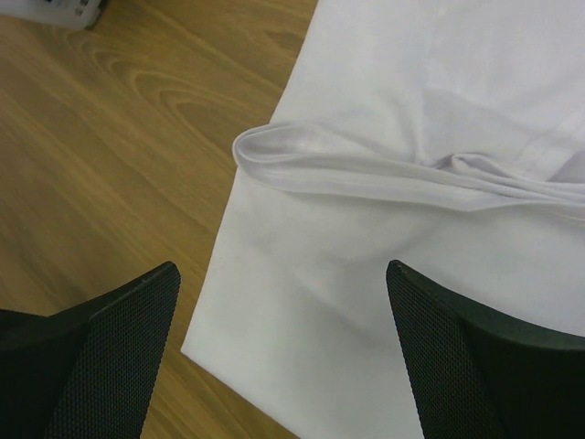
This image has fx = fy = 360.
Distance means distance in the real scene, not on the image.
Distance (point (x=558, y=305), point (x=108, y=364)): 18 cm
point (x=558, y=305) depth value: 16 cm
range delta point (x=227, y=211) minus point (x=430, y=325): 13 cm
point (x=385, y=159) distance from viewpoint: 18 cm
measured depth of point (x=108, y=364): 9 cm
